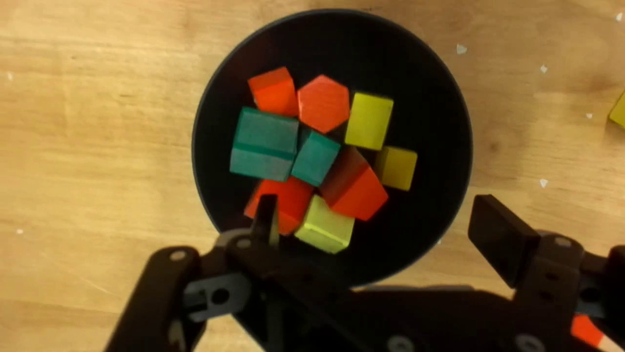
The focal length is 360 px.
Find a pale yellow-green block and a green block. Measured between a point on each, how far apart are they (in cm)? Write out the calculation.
Pale yellow-green block: at (372, 108), depth ≈ 24.4 cm
Green block: at (265, 135), depth ≈ 23.4 cm
Offset in the image plane ≈ 7.4 cm
Depth offset = 24.4 − 23.4 = 1.0 cm
Straight-line distance = √(offset in the image plane² + depth offset²) = √(7.4² + 1.0²) = 7.5 cm
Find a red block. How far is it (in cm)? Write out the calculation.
Position in the image: (352, 189)
Edge pixels: (332, 167), (376, 211)
Span in pixels = √((376 − 332)² + (211 − 167)²) = 62 px
Physical span ≈ 4.4 cm
Distance from the camera = focal length × physical span ÷ span in pixels = 360 × 4.4 ÷ 62 = 25.5 cm
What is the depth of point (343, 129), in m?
0.259
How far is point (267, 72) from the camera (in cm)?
24.1
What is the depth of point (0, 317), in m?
0.328
